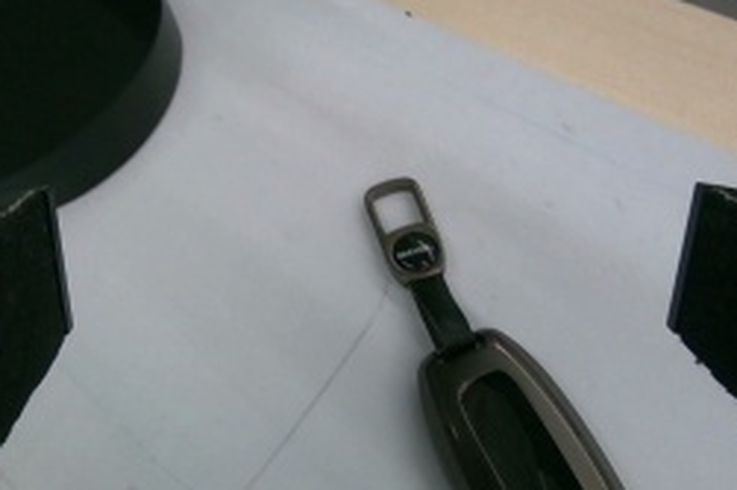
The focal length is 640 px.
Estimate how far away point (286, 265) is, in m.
0.234
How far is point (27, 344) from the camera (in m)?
0.082
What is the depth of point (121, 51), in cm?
30.3
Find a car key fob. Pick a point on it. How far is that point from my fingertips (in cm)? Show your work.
Where the fingertips would meet: at (349, 221), depth ≈ 11.2 cm
Car key fob: at (535, 482), depth ≈ 17.1 cm
Forward = object depth − fingertip depth = 17.1 − 11.2 = 5.9 cm
Right of the fingertips ≈ 5.5 cm
Down from the fingertips ≈ 7.4 cm
Straight-line distance = √(forward² + right² + down²) = √(5.9² + 5.5² + 7.4²) = 10.9 cm
